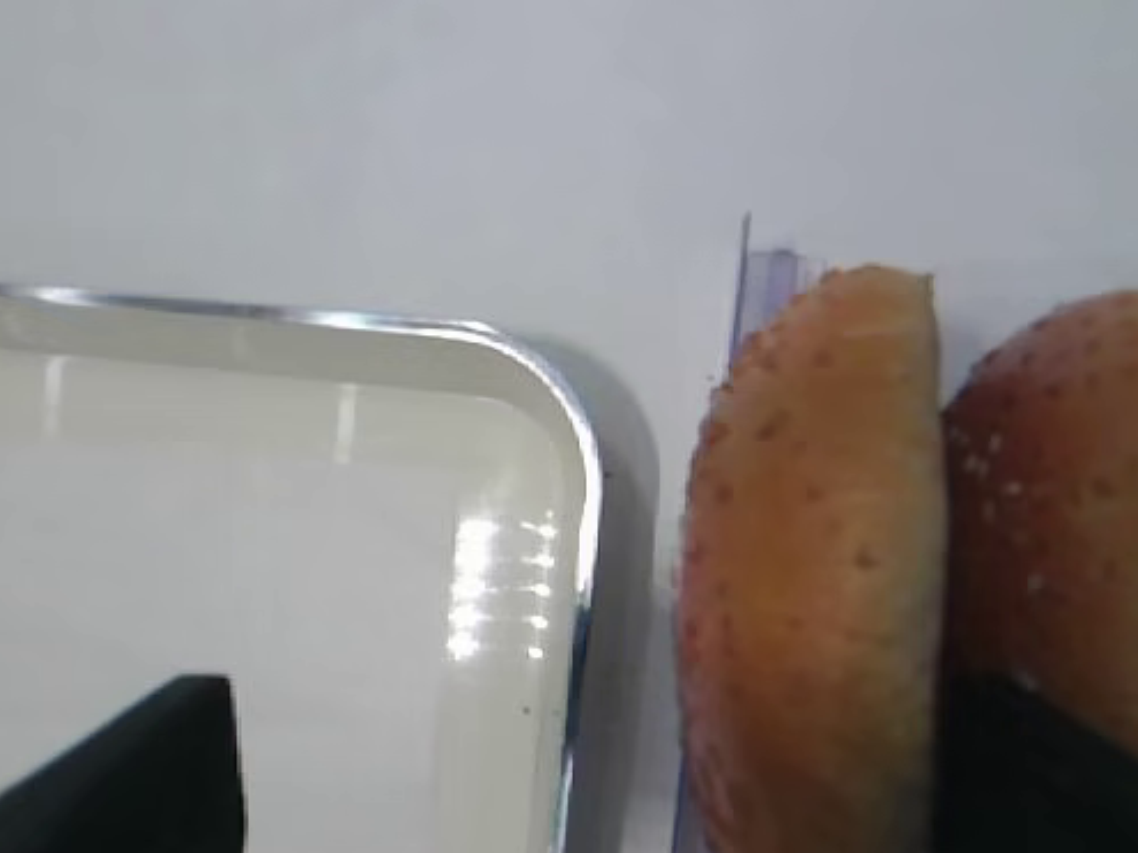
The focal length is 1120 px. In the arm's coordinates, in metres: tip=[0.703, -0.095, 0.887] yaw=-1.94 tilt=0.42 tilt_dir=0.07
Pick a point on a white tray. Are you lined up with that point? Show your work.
White tray: pixel (334, 511)
Spot straight below the gripper: (675, 647)
Error right in the picture ≈ -0.068 m
Error up in the picture ≈ 0.025 m
Picture right, in the arm's axes = (cos(yaw), sin(yaw)) = (cos(-1.94), sin(-1.94)) = (-0.361, -0.933)
Picture up, in the arm's axes = (-sin(yaw), cos(yaw)) = (0.933, -0.361)
Move = error right × picture right + error up × picture up = -0.068 × (-0.361, -0.933) + 0.025 × (0.933, -0.361) = (0.048, 0.054) m
New position = tip + move = (0.703, -0.095) + (0.048, 0.054) = (0.751, -0.041) m
Length of the move = √(0.048² + 0.054²) = 0.072 m
Lined up (within 0.02 m)? 0.072 ≥ 0.02, so no
